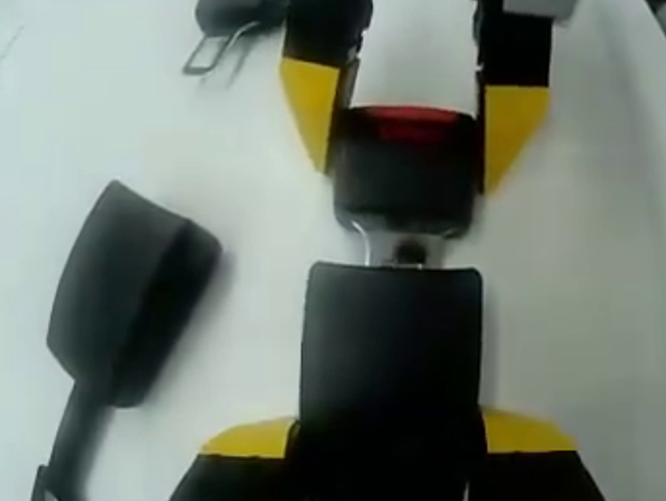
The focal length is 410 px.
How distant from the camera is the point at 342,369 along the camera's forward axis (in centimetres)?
10.2

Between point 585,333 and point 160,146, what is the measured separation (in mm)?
196

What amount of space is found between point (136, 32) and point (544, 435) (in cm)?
29.7

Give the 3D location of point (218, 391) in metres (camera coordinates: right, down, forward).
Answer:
(-0.041, 0.049, 0.134)

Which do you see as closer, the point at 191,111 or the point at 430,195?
the point at 430,195

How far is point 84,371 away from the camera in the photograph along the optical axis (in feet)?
0.411

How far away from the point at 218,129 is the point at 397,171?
90mm

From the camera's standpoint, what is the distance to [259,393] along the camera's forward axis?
13.3 centimetres

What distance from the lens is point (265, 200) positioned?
0.523 feet

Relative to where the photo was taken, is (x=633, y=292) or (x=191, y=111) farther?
(x=191, y=111)

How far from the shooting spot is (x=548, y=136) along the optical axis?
0.154m

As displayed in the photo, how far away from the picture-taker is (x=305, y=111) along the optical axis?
5.32 inches

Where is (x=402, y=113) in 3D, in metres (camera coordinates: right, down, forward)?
(0.024, -0.048, 0.136)

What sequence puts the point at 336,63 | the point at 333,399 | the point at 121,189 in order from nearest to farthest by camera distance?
the point at 333,399
the point at 336,63
the point at 121,189

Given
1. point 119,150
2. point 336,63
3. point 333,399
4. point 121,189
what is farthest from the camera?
point 119,150

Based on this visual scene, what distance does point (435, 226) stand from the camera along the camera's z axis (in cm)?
13.5

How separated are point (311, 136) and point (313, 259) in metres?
0.044

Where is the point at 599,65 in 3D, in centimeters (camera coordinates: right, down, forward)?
(13.8, -9.6, 16.6)

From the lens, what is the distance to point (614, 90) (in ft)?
0.521

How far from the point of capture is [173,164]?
6.82 inches

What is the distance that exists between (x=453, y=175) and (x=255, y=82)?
0.363ft

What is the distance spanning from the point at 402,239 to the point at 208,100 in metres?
0.119

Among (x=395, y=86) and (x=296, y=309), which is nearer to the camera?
(x=296, y=309)
